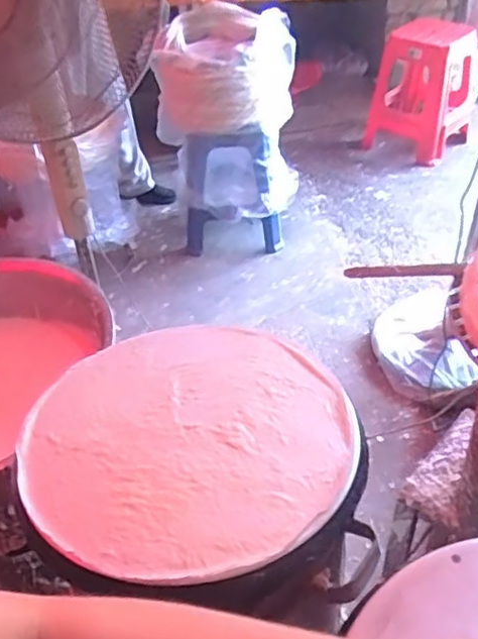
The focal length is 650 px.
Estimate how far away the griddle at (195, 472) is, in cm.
74.2
